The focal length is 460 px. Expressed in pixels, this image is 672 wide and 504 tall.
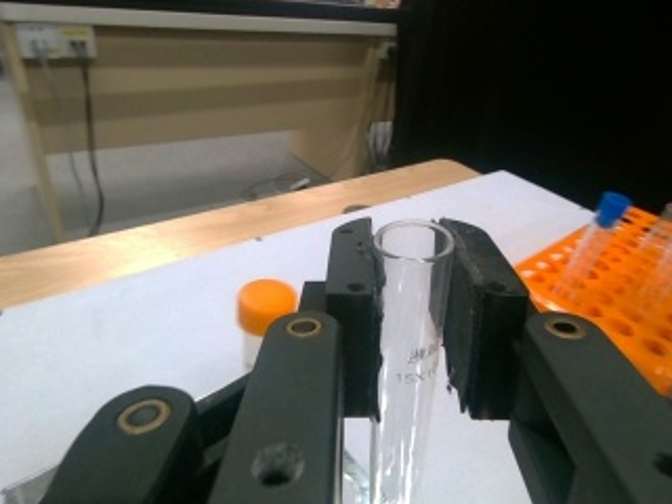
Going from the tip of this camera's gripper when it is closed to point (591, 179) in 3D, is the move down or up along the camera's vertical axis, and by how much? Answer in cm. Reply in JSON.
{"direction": "up", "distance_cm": 18.6}

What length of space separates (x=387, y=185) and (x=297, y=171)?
1628 millimetres

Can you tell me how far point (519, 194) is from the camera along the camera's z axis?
22.78 inches

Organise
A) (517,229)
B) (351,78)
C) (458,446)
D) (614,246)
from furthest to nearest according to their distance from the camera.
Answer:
1. (351,78)
2. (517,229)
3. (614,246)
4. (458,446)

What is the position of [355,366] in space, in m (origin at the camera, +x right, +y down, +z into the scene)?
(0.004, 0.021, 0.084)

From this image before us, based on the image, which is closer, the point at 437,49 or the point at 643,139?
the point at 643,139

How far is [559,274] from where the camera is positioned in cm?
34.0

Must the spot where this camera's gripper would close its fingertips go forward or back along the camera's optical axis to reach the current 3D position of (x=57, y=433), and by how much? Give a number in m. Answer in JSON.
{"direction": "forward", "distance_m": 0.135}

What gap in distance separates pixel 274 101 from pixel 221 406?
169.7 centimetres

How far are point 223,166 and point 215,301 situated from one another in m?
1.892

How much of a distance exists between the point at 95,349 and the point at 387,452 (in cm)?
25.5

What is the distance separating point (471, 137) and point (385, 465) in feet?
4.796

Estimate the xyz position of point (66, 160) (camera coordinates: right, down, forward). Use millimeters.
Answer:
(-793, -269, 1376)

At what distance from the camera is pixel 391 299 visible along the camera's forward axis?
8.7 centimetres

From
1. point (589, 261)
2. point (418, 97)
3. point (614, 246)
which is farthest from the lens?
point (418, 97)

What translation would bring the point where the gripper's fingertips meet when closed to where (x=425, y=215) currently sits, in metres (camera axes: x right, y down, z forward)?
(0.085, -0.043, 0.394)

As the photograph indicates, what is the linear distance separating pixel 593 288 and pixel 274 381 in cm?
33.3

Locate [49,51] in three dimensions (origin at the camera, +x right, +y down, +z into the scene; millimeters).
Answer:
(-739, -519, 1208)

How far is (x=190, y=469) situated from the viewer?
0.059 metres

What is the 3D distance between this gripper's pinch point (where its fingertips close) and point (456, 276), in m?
0.024

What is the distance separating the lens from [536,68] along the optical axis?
1191mm

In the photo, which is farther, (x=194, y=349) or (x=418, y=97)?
(x=418, y=97)

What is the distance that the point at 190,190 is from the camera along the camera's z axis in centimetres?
191.1

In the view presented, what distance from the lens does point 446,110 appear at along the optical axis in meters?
1.435

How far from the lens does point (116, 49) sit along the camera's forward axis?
129.8cm

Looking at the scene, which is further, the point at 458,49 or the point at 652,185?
the point at 458,49

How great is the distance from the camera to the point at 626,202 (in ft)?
0.902
